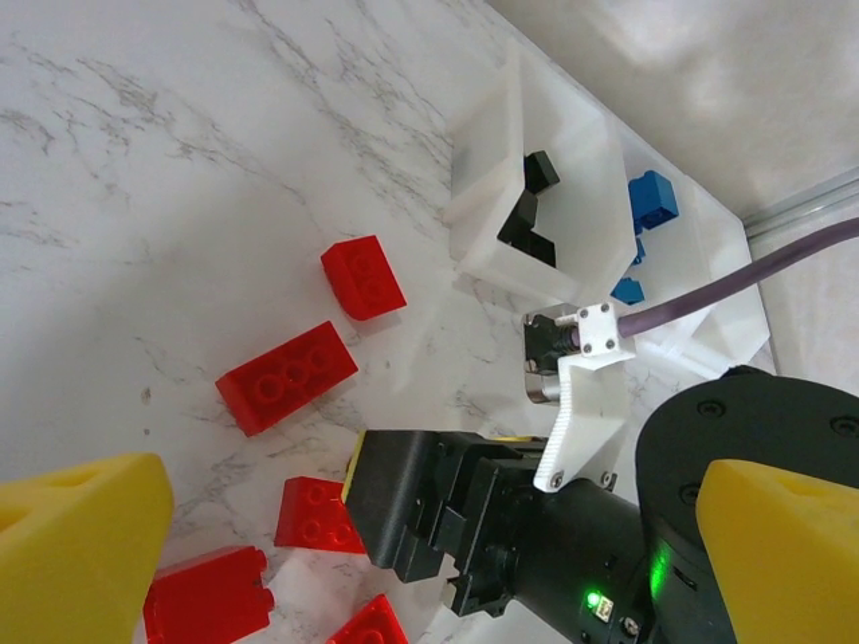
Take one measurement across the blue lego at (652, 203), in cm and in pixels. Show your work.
True span ≈ 5.1 cm
Endpoints: (646, 172), (658, 226)
Span in the image = sqrt((658 - 646)^2 + (226 - 172)^2) = 55 px
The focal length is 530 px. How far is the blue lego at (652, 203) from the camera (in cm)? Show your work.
Depth = focal length * true span / span in the image = 530 * 5.1 / 55 = 49.1 cm
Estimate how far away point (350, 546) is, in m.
0.251
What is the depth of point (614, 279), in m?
0.403
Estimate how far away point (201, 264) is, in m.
0.273
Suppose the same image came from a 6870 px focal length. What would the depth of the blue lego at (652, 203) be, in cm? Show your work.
Depth = focal length * true span / span in the image = 6870 * 5.1 / 55 = 637.0 cm
